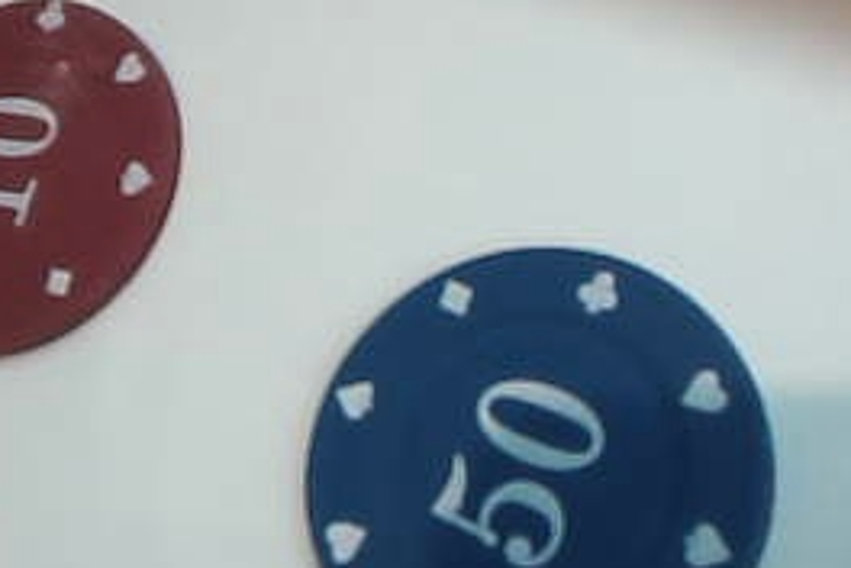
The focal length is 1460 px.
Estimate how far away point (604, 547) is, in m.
0.117
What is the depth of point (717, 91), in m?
0.126
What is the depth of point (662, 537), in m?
0.115
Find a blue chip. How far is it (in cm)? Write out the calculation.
Position in the image: (546, 476)
Opposite edges: (307, 480), (775, 480)
Size in pixels = 775 − 307 = 468 px
True size ≈ 3.9 cm
Depth = focal length × true size ÷ size in pixels = 1460 × 3.9 ÷ 468 = 12.2 cm
